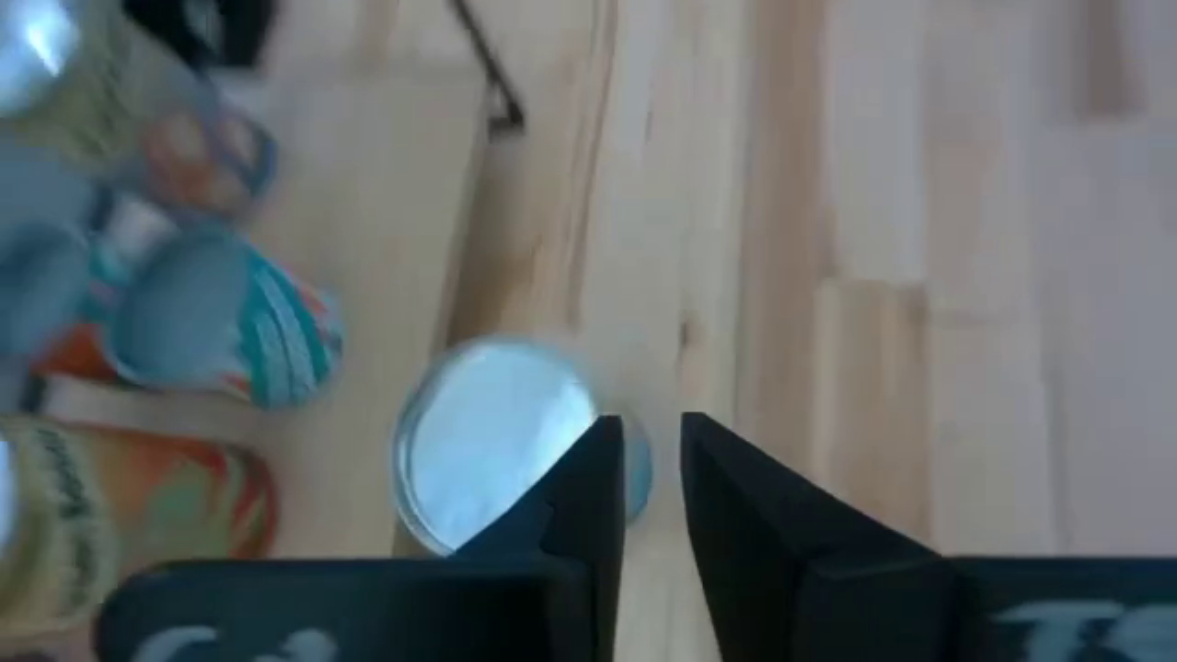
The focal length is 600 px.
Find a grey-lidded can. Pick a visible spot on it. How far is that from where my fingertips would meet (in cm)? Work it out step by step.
Where the fingertips would meet: pixel (649, 440), depth ≈ 11.0 cm
Grey-lidded can: pixel (103, 102), depth ≈ 22.8 cm
Forward = object depth - fingertip depth = 22.8 - 11.0 = 11.8 cm
Right of the fingertips ≈ -20.0 cm
Down from the fingertips ≈ -11.0 cm
Distance = sqrt(forward^2 + right^2 + down^2) = sqrt(11.8^2 + (-20.0)^2 + (-11.0)^2) = 25.7 cm
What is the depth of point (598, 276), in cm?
28.8
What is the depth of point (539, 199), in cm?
30.7
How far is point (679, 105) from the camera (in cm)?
30.2
